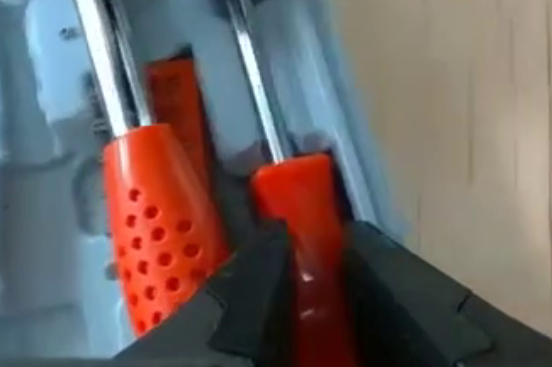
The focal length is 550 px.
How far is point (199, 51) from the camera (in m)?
0.119
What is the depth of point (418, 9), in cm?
13.3
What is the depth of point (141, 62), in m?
0.115
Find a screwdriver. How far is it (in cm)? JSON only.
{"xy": [291, 186], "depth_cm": 10.4}
